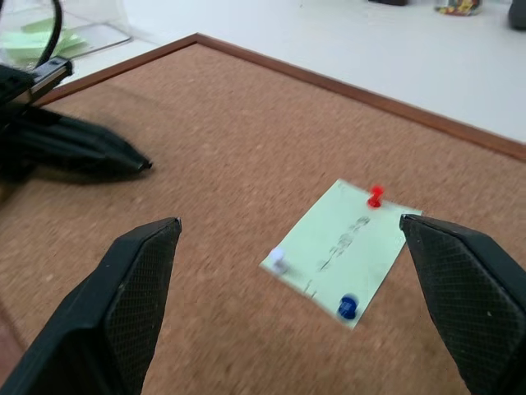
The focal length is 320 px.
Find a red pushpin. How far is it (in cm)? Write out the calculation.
Position in the image: (375, 195)
Opposite edges: (374, 207), (377, 185)
Size in pixels = √((377 - 374)² + (207 - 185)²) = 22 px
True size ≈ 1.3 cm
Distance from the camera = focal length · true size / size in pixels = 320 · 1.3 / 22 = 18.9 cm
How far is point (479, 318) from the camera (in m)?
0.067
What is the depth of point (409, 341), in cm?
13.0
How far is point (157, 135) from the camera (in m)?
0.234
